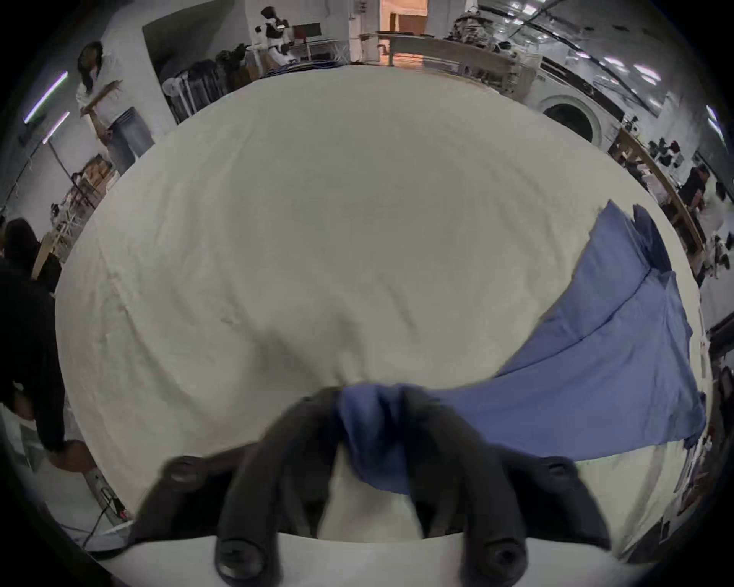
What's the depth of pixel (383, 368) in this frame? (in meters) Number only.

0.120

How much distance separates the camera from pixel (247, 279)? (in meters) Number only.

0.138

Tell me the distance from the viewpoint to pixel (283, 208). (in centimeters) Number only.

15.9

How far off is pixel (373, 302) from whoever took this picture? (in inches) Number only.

5.1

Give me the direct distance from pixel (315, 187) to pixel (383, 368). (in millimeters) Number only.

149

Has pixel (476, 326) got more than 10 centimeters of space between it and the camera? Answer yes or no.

Yes.

